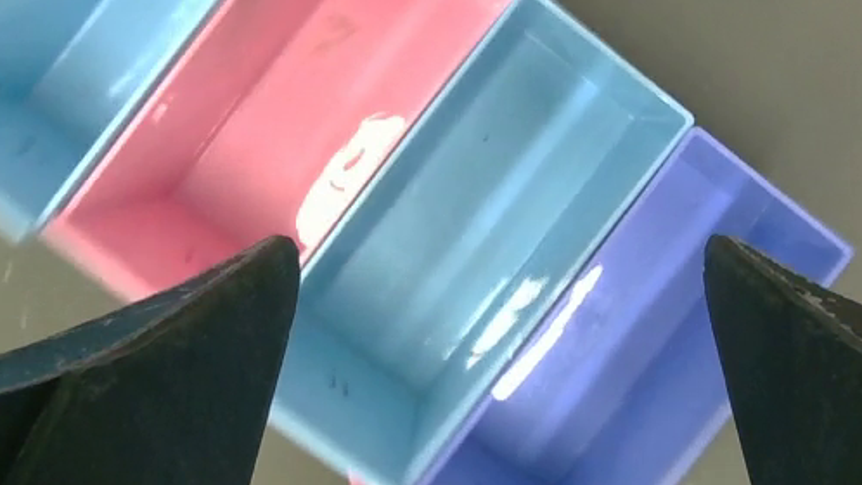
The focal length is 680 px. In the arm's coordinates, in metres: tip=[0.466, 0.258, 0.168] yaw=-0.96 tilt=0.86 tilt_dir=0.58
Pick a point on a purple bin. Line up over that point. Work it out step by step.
Purple bin: pixel (611, 402)
Spot straight below the gripper: (489, 199)
Offset right in the image ≈ 0.056 m
Offset up in the image ≈ -0.091 m
Image right, in the arm's axes = (cos(yaw), sin(yaw)) = (cos(-0.96), sin(-0.96)) = (0.574, -0.819)
Image up, in the arm's axes = (-sin(yaw), cos(yaw)) = (0.819, 0.574)
Move = offset right * image right + offset up * image up = 0.056 * (0.574, -0.819) + (-0.091) * (0.819, 0.574) = (-0.042, -0.098) m
Target = tip + move = (0.466, 0.258) + (-0.042, -0.098) = (0.424, 0.160) m
Length of the move = sqrt((-0.042)^2 + (-0.098)^2) = 0.107 m
Lined up already (within 0.02 m)? 0.107 >= 0.02, so no
